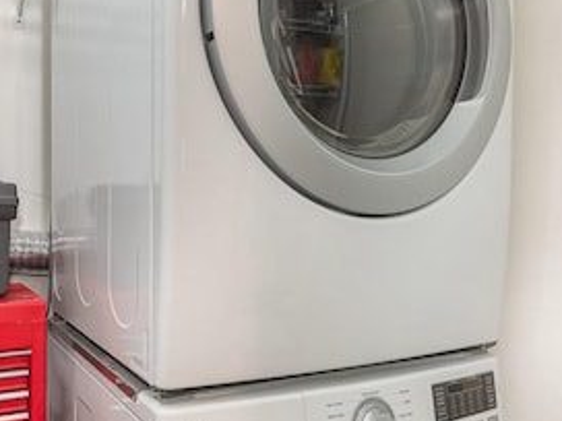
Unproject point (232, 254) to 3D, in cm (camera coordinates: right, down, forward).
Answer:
(-7, 6, 72)

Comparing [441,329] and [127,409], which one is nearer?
[127,409]

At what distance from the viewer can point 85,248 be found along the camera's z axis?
3.15 feet

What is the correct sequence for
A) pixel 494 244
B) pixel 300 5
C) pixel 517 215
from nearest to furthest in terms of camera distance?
pixel 300 5
pixel 494 244
pixel 517 215

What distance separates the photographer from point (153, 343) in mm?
695

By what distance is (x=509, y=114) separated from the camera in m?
1.06

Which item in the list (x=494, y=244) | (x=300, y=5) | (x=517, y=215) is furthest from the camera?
(x=517, y=215)

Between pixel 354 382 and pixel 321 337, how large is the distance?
102 mm

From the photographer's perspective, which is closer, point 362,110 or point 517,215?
point 362,110

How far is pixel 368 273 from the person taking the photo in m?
0.86

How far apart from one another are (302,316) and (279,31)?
1.34 ft

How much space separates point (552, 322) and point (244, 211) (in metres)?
0.74

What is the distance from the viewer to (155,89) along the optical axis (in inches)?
27.6

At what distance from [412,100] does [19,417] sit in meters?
0.86

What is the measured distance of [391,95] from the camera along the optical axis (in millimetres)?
992

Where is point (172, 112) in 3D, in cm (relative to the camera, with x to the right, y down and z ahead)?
(-14, -12, 68)

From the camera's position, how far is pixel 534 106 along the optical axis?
1207 millimetres

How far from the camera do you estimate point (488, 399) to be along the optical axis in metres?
1.03

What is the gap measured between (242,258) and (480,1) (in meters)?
0.62

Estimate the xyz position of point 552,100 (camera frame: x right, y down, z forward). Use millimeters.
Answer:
(488, -207, 1176)

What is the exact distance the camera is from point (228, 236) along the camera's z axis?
28.2 inches

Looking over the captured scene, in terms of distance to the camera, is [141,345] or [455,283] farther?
[455,283]

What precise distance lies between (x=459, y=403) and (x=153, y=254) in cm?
58
